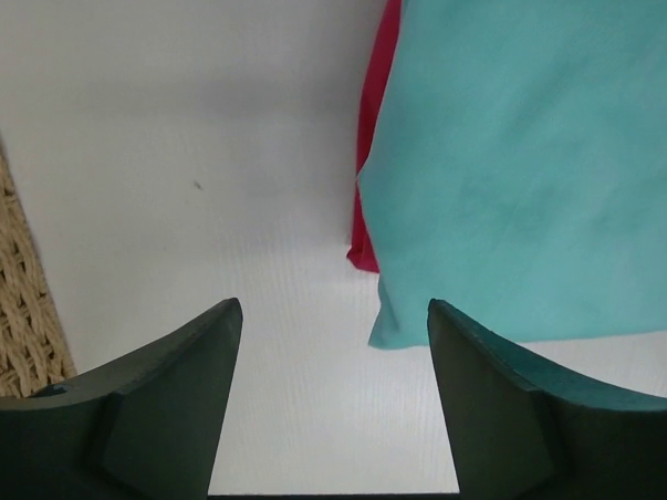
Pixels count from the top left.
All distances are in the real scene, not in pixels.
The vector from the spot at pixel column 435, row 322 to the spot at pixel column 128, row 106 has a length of 225 millimetres.
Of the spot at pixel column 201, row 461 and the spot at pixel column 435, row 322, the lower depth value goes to the spot at pixel column 201, row 461.
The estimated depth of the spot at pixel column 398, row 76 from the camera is 167 millimetres.
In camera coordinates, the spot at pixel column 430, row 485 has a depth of 357 millimetres.
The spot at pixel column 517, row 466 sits 74 millimetres from the camera.
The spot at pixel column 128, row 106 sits 260 millimetres from the camera.
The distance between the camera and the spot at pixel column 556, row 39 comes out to 154 millimetres.
